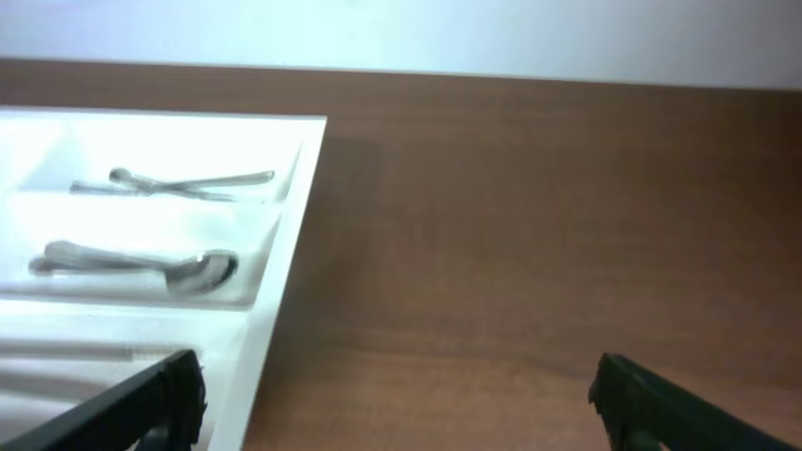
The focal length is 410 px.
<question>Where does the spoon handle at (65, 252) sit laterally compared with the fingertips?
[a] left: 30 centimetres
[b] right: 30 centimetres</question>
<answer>[a]</answer>
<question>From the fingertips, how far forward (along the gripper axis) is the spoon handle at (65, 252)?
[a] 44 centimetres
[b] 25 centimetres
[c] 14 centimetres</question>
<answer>[b]</answer>
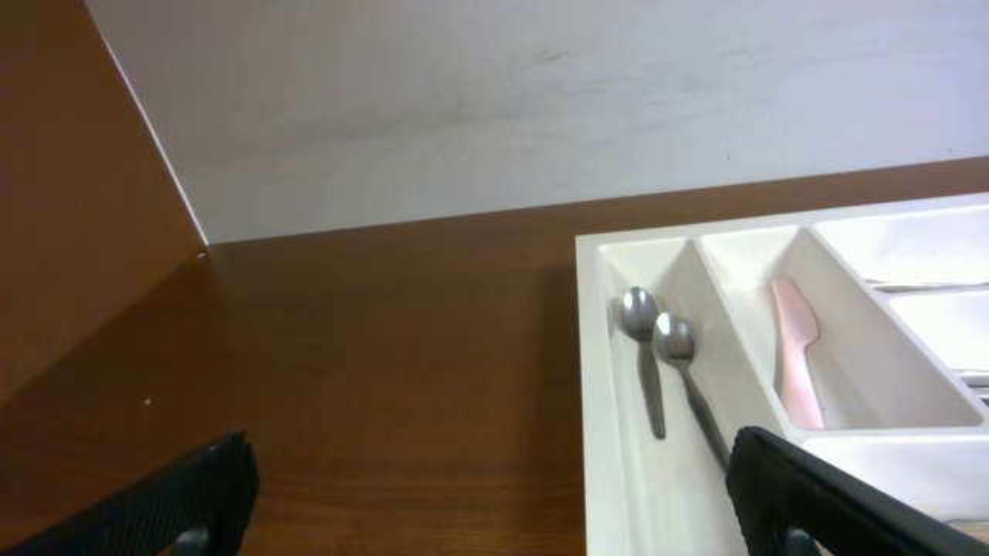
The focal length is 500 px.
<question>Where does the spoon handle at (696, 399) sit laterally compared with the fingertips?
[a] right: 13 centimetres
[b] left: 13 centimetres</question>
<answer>[a]</answer>
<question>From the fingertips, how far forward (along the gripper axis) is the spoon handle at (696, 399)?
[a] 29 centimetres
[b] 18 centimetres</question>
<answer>[b]</answer>
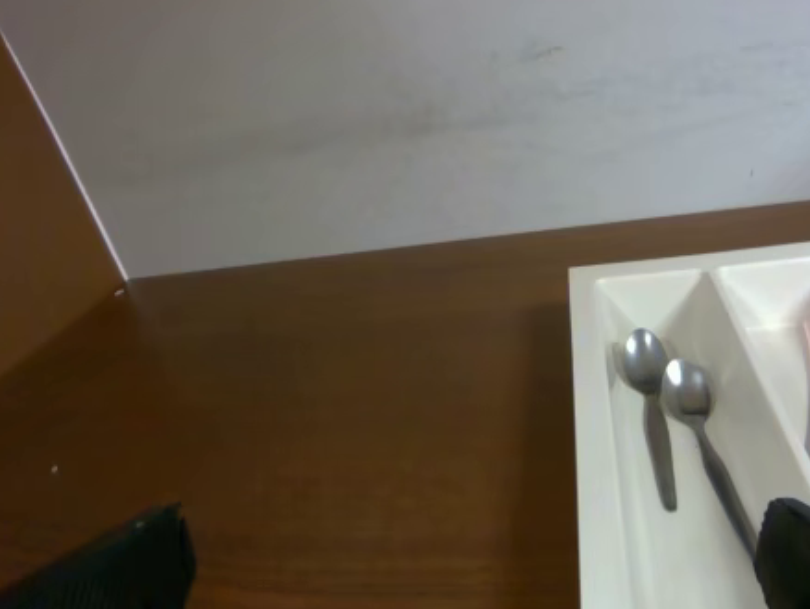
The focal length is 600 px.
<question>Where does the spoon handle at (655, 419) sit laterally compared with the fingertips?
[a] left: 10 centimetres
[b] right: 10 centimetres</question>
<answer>[b]</answer>
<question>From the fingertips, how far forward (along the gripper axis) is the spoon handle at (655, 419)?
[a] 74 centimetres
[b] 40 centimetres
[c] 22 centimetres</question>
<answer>[c]</answer>
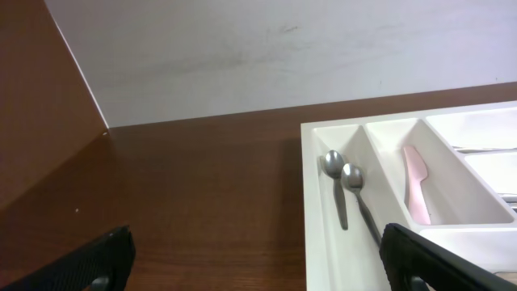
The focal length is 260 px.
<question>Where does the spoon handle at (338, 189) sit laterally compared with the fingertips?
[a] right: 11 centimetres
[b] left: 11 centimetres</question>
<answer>[a]</answer>
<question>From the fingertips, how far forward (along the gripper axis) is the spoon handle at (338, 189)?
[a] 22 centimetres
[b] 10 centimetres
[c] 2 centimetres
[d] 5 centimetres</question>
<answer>[a]</answer>
